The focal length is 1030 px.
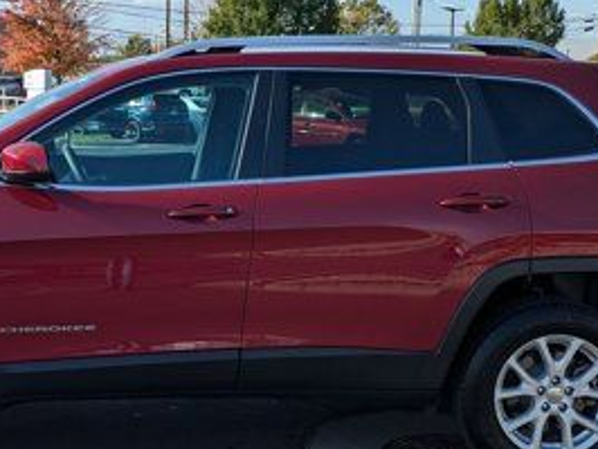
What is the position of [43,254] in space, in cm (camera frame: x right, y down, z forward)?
(-103, 12, 411)

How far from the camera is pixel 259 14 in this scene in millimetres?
40460

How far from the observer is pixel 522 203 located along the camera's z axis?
4.46m

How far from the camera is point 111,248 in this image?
413cm

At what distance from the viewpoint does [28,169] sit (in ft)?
13.2

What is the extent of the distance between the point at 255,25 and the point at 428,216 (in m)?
37.1

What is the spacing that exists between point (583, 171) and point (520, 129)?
318mm

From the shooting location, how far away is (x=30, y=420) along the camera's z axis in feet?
16.7

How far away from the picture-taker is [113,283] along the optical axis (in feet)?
13.6

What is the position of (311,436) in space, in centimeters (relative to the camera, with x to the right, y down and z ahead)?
(5, 103, 508)

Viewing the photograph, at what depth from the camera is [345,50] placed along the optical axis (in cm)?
462

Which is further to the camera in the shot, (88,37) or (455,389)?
(88,37)

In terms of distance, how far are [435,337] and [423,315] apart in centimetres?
11

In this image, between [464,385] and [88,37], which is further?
[88,37]

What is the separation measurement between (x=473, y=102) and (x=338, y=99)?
1.96 feet

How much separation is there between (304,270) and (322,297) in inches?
5.4

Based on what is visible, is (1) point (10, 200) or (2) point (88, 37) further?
(2) point (88, 37)

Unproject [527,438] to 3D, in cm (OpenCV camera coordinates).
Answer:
(96, 91, 456)

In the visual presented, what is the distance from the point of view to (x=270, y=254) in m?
4.24

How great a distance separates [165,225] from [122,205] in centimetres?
19

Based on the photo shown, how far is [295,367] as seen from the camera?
14.3 ft
